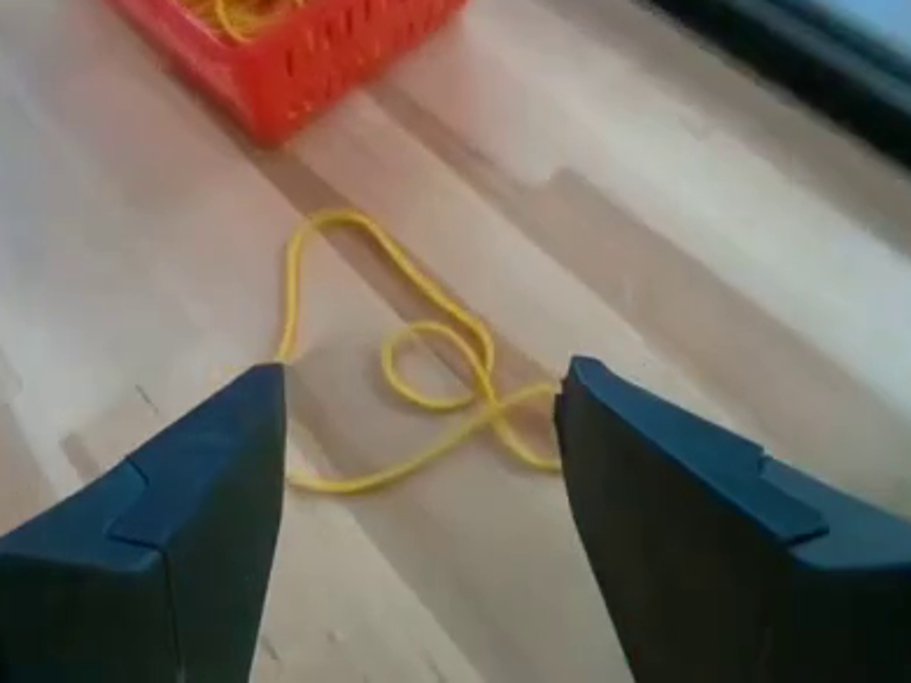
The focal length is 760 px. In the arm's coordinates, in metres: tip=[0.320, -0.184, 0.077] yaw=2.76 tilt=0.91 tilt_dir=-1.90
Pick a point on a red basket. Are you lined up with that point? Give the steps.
Red basket: at (280, 75)
Going straight down, the gripper lands at: (427, 526)
Error right in the image ≈ -0.036 m
Error up in the image ≈ 0.112 m
Image right, in the arm's axes = (cos(yaw), sin(yaw)) = (cos(2.76), sin(2.76)) = (-0.928, 0.372)
Image up, in the arm's axes = (-sin(yaw), cos(yaw)) = (-0.372, -0.928)
Move = error right × image right + error up × image up = -0.036 × (-0.928, 0.372) + 0.112 × (-0.372, -0.928) = (-0.008, -0.117) m
Target = tip + move = (0.320, -0.184) + (-0.008, -0.117) = (0.312, -0.301) m
Distance to move = √((-0.008)² + (-0.117)²) = 0.117 m
Lined up (within 0.02 m)? 0.117 ≥ 0.02, so no
